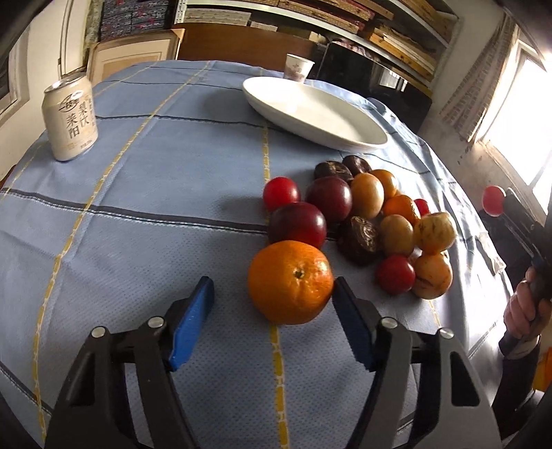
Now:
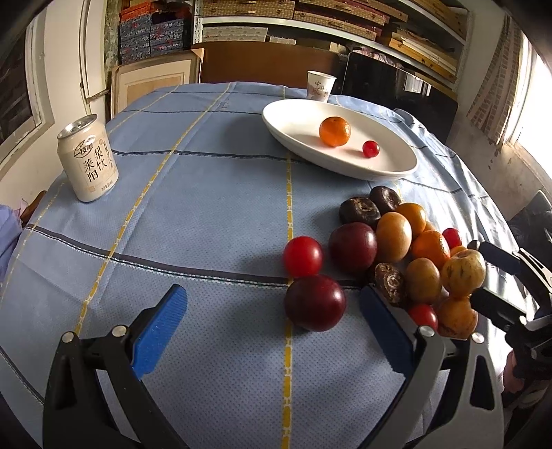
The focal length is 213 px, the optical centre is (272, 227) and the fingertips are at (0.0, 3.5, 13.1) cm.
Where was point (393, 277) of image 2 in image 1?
[368, 228]
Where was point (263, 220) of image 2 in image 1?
[241, 175]
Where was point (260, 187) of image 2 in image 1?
[238, 148]
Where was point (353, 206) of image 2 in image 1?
[328, 167]
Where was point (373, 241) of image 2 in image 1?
[349, 194]
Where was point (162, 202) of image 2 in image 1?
[142, 158]
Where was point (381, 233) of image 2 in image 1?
[355, 189]
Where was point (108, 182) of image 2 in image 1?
[87, 141]
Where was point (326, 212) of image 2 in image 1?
[302, 172]
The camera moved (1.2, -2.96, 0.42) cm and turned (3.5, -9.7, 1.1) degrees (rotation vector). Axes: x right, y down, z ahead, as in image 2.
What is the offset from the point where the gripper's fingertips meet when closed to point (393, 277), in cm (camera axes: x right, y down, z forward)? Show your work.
In image 1: (368, 228)
Lens distortion: too large to triangulate
Depth ≈ 14.5 cm
Right of the camera ≈ 9.5 cm
Down from the camera ≈ 3.9 cm
From the fingertips = (right, down, depth) - fingertips = (9.5, 3.9, 14.5) - (0.0, 3.5, 13.1) = (9.5, 0.4, 1.4) cm
Between the fingers? no
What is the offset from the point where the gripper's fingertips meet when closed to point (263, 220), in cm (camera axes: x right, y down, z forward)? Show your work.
In image 1: (241, 175)
Lens distortion: small
With the camera's turn undone = (241, 175) rotated by (-3.5, 9.7, -1.1) degrees = (277, 189)
Disparity in y = 189 - 220 = -31 px
Pixels from centre = 189 - 227 = -38 px
Depth = (focal length × move down - pixels from centre × move ahead) / disparity = (213 × (-2.96) - (-38) × 0.42) / (-31) = (-630.48 - (-15.96)) / (-31) = -614.52 / (-31) = 19.8 cm
Right of the camera = (x - centre x) × depth / focal length = (263 - 272) × 19.8 / 213 = -0.8 cm
Down from the camera = (y - centre y) × depth / focal length = (220 - 227) × 19.8 / 213 = -0.7 cm
From the fingertips = (right, down, depth) - fingertips = (-0.8, -0.7, 19.8) - (0.0, 3.5, 13.1) = (-0.8, -4.2, 6.7) cm
Between the fingers? no
